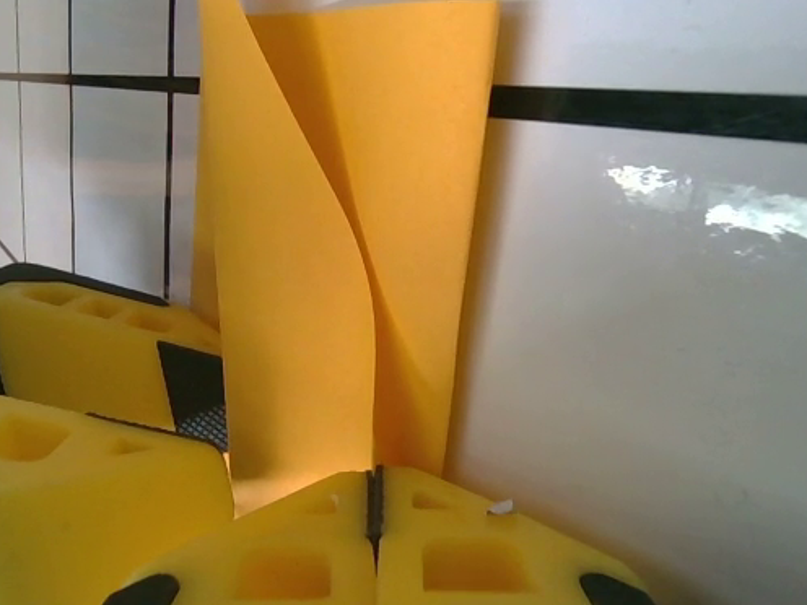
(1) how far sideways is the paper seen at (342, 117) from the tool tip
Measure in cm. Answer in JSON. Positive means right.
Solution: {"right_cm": -0.5}
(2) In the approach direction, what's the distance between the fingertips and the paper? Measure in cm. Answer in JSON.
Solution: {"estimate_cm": 3.3}
